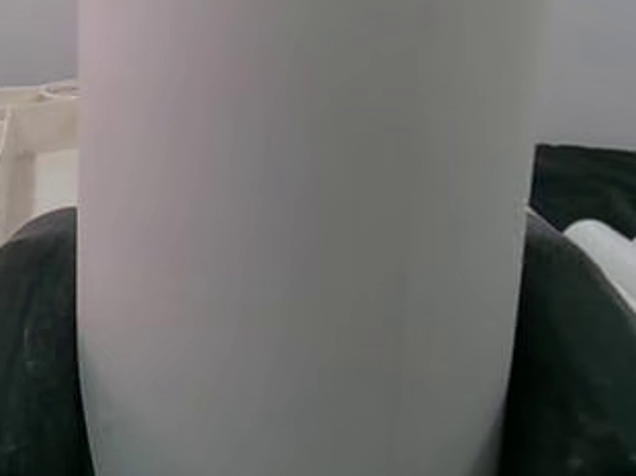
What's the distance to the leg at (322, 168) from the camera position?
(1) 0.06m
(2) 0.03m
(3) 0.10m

(1)

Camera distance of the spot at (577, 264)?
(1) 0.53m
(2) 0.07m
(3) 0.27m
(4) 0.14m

(2)

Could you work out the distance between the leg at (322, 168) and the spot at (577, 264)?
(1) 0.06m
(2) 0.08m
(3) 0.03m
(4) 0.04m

(3)

